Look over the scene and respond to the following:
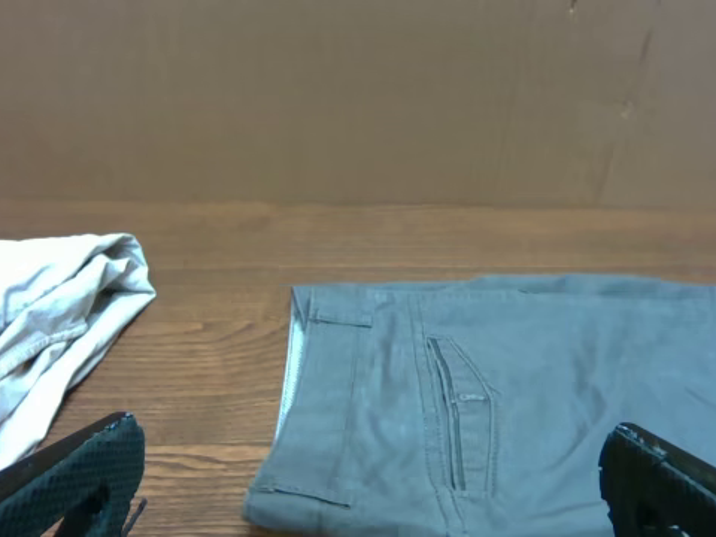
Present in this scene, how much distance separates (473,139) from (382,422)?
38.6 centimetres

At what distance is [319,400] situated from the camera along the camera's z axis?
0.321m

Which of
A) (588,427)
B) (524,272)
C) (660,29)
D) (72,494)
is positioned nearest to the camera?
(72,494)

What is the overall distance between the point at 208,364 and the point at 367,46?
1.190ft

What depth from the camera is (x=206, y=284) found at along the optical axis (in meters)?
0.442

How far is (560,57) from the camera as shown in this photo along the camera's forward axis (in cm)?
52.8

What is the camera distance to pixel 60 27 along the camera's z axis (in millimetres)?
493

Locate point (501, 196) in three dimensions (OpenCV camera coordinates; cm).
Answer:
(18.5, -9.3, 61.6)

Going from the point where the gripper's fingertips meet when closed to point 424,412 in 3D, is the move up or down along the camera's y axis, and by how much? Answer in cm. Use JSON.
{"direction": "down", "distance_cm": 6.1}

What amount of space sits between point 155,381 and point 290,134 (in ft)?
1.071

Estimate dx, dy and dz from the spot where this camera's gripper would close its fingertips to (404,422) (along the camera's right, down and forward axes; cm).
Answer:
(2.8, 6.5, 21.3)

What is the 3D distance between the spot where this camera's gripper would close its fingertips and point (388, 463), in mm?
204

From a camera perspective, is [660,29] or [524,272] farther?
[660,29]

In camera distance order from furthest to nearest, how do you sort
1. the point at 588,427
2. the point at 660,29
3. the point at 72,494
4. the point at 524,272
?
the point at 660,29 > the point at 524,272 > the point at 588,427 > the point at 72,494

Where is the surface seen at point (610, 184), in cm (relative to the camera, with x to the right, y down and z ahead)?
(32.9, -11.0, 61.6)

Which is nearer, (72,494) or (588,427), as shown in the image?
(72,494)

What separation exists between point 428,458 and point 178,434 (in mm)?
152

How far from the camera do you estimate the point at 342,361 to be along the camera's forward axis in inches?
13.93

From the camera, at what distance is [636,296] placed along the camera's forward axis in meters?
0.431

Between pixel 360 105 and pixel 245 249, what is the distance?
8.14 inches

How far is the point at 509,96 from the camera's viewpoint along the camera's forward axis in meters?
0.547

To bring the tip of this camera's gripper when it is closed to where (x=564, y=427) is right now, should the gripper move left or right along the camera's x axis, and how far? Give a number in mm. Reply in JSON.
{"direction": "right", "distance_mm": 132}

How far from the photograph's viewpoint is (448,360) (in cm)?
36.2

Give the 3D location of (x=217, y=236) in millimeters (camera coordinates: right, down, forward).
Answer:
(-150, -34, 523)

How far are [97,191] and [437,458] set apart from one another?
1.687ft

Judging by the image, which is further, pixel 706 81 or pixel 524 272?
pixel 706 81

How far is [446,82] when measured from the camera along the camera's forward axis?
535 mm
